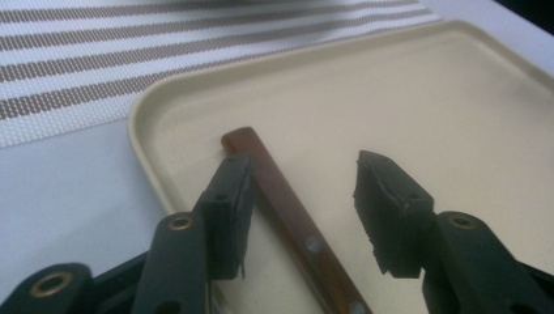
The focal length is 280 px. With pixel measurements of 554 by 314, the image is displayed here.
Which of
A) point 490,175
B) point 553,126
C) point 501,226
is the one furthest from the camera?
point 553,126

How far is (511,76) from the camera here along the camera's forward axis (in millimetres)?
288

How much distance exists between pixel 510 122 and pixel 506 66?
10.8 centimetres

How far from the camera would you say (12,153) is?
0.11 m

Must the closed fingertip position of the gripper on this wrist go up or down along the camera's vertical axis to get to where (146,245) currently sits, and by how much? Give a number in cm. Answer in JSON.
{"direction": "down", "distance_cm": 2.6}

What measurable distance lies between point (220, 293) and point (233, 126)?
0.266 feet

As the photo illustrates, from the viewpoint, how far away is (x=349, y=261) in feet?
0.40

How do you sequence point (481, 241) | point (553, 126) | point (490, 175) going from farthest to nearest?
point (553, 126) > point (490, 175) > point (481, 241)

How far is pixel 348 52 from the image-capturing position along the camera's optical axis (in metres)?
0.22

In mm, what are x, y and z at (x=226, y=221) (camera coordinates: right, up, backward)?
(-13, -16, -71)

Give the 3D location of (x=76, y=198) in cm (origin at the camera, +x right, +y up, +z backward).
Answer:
(-7.8, -1.6, -10.9)

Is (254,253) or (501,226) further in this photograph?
(501,226)

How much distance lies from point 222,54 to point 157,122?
0.07 metres

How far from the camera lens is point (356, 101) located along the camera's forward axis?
0.622 ft

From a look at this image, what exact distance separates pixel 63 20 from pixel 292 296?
19.1cm

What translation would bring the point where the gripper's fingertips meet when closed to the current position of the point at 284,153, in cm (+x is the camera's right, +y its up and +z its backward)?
(-0.6, 0.9, -3.3)

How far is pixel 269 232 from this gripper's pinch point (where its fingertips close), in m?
0.03

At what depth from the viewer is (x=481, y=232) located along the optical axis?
2.50 inches

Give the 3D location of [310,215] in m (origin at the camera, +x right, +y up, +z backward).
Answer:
(0.015, -0.026, -0.129)

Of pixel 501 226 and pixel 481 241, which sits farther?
pixel 501 226

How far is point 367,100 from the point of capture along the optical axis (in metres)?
0.19

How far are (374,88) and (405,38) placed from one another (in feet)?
0.31

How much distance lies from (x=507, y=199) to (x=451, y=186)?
4.2cm

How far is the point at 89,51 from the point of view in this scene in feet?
0.50

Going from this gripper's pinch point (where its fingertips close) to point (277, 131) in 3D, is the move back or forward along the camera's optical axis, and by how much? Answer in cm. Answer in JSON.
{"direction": "forward", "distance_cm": 4.0}

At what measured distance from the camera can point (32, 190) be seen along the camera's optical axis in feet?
0.35

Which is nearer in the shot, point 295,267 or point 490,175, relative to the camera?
point 295,267
